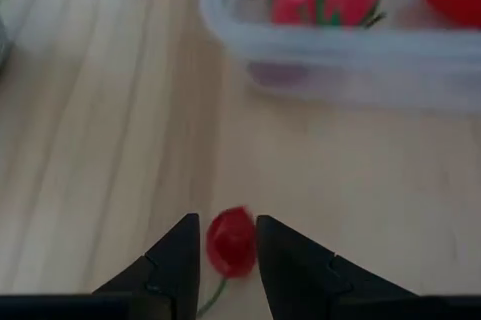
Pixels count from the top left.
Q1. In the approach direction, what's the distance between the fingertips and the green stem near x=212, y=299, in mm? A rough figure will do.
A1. The forward offset of the green stem near x=212, y=299 from the gripper's fingertips along the tool axis is 9 millimeters.

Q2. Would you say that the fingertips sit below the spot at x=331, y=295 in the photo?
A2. No.

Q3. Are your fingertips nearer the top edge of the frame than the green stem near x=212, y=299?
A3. Yes.

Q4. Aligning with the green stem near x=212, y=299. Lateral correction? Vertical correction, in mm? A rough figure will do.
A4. To aim the arm at the green stem near x=212, y=299, jog it 5 millimeters left and 36 millimeters down.

